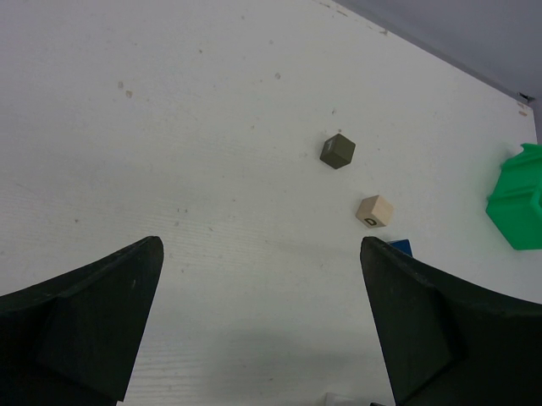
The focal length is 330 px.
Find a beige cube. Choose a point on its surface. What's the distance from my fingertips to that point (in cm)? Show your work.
Where the fingertips would meet: pixel (258, 260), depth ≈ 14.8 cm
Beige cube: pixel (375, 211), depth ≈ 41.4 cm
Forward = object depth − fingertip depth = 41.4 − 14.8 = 26.6 cm
Right of the fingertips ≈ 13.2 cm
Down from the fingertips ≈ -1.8 cm
Total distance = √(forward² + right² + down²) = √(26.6² + 13.2² + (-1.8)²) = 29.7 cm
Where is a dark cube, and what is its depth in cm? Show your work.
Location: (337, 152)
Opposite edges: (329, 165), (346, 138)
Size in the image = √((346 − 329)² + (165 − 138)²) = 32 px
Physical size ≈ 4.0 cm
Depth = focal length × physical size ÷ size in the image = 330 × 4.0 ÷ 32 = 41.2 cm
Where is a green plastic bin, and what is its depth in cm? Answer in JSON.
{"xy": [514, 211], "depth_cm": 53.8}
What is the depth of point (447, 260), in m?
0.506
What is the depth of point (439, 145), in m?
0.550
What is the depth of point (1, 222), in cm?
26.0
